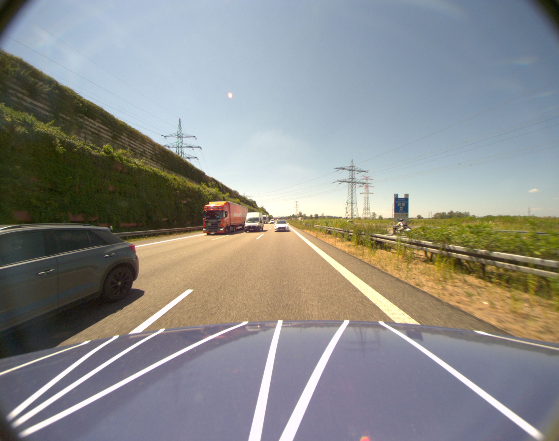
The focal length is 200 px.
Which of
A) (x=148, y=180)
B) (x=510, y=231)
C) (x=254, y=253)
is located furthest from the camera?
(x=148, y=180)

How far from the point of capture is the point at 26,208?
12.8 meters

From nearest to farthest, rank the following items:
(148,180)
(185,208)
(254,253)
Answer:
(254,253) < (148,180) < (185,208)

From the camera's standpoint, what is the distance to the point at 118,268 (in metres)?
3.81

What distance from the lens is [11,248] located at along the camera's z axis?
8.42 feet

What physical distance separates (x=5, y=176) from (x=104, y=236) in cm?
1593

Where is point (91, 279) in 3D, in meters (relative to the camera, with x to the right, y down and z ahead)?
(-3.18, 0.95, 3.30)

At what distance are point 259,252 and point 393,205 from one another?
41.3 meters

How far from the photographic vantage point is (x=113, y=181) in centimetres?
2001

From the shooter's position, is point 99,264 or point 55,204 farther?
point 55,204

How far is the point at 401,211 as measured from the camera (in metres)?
41.6

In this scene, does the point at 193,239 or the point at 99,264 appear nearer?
the point at 99,264

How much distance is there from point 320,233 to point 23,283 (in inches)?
753

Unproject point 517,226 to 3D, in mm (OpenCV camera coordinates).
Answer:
(26053, 433, 21635)

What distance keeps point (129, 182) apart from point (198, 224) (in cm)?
1582

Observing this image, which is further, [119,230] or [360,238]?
[119,230]

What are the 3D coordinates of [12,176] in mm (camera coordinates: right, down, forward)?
(-16764, -2912, 12277)

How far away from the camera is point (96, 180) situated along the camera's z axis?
1800 centimetres

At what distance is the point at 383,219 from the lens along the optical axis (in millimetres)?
53541

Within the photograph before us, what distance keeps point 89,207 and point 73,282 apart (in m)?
19.3

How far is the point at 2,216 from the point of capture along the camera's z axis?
1131cm

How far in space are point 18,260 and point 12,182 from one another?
16167mm

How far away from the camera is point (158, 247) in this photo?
519 inches
